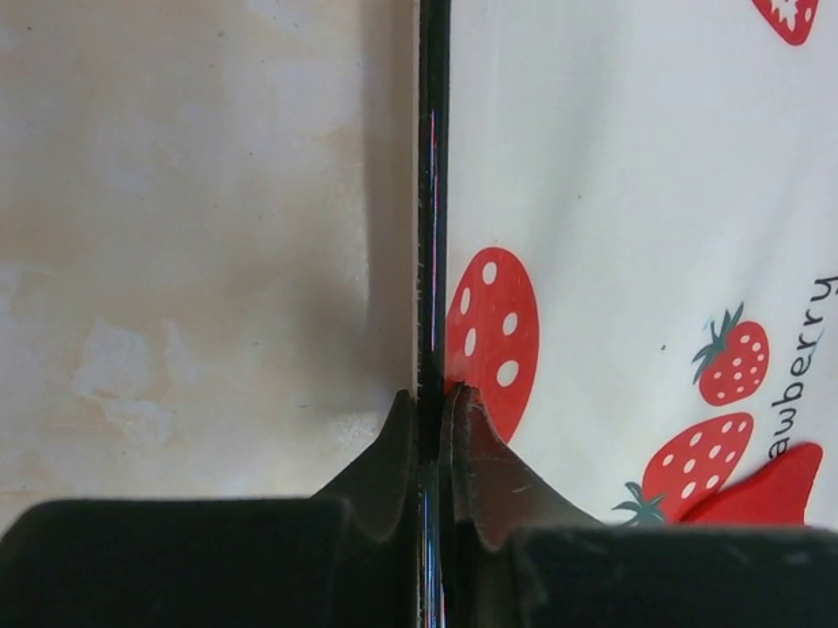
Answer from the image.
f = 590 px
How far should the end effector advance along its axis to be level with the white strawberry-printed tray at column 730, row 177?
6.2 centimeters.

how far sideways is the white strawberry-printed tray at column 730, row 177 from the tool tip
8.5 centimeters right.

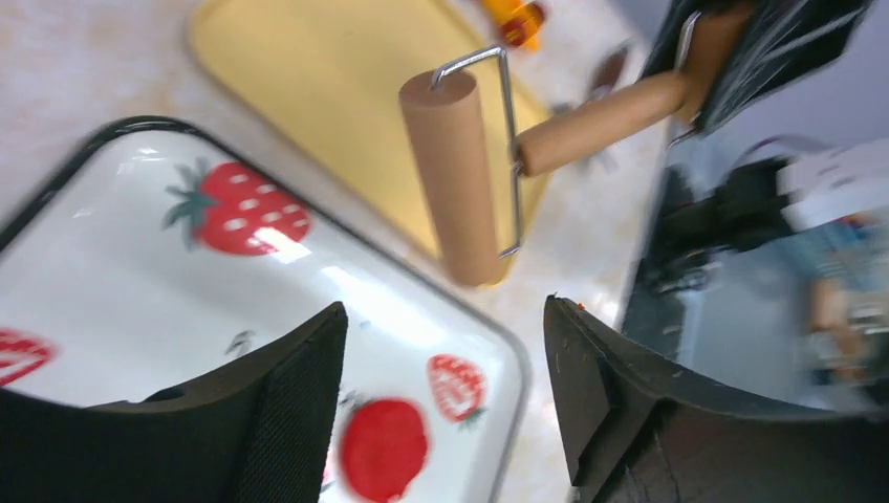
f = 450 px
How far should the end effector advance along its axis to be level with the glossy white strawberry tray at column 171, row 261?
8.8 centimeters.

how far sideways is the glossy white strawberry tray at column 171, row 261 from the tool tip
16.9 centimeters left.

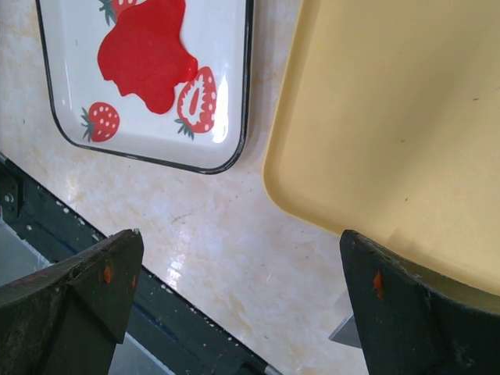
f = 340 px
How far should the end effector advance along its axis to be level with the yellow tray at column 423, row 151?
9.1 centimeters.

how far sideways is the yellow tray at column 423, row 151 from the tool tip
12.7 centimeters right.

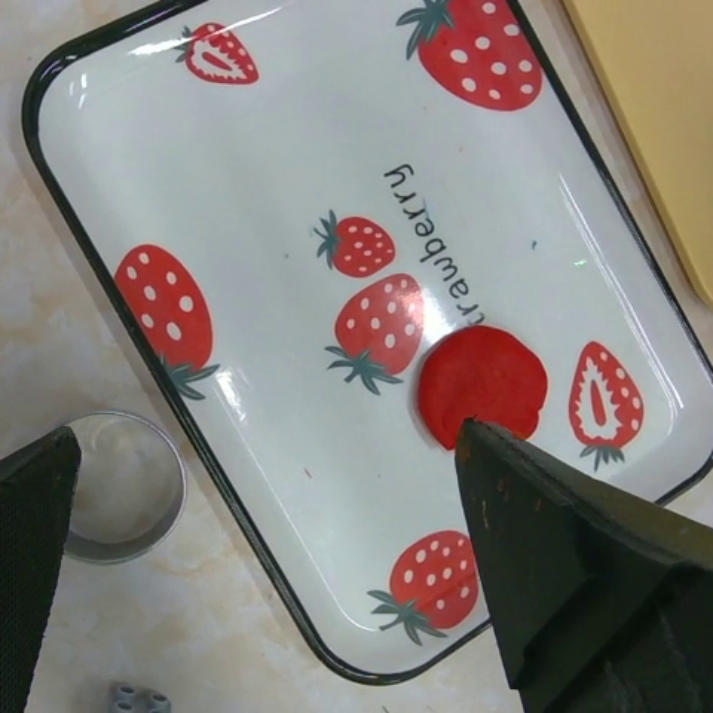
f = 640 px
How far should the end effector advance along its axis to be level with the glossy white strawberry tray at column 320, row 170?
21.1 centimeters.

how far sideways is the glossy white strawberry tray at column 320, row 170 from the tool tip
2.2 centimeters right.

